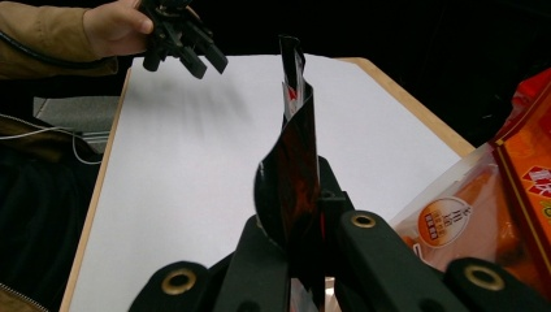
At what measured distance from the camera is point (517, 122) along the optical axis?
0.179 meters

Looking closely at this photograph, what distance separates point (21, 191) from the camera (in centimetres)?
31.5

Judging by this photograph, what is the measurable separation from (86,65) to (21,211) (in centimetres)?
24.2

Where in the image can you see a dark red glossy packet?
[294,147]

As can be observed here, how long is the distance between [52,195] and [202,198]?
0.191 metres

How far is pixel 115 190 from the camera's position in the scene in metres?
0.334

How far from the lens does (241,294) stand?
5.2 cm

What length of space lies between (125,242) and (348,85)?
49.6 cm

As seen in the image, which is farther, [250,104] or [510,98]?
[510,98]

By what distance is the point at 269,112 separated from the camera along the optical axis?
48.8 centimetres

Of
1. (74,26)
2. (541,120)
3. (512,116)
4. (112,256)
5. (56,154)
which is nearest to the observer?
(541,120)

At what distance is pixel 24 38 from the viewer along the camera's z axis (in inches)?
15.42

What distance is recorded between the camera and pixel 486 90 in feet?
4.723

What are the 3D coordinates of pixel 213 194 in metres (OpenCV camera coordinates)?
(-0.074, 0.047, 0.342)

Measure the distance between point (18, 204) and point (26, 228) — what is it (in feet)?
0.092

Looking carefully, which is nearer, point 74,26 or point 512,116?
point 512,116

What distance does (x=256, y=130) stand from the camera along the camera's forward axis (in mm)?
446

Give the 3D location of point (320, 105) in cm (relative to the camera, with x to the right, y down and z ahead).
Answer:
(8.3, -9.2, 52.0)
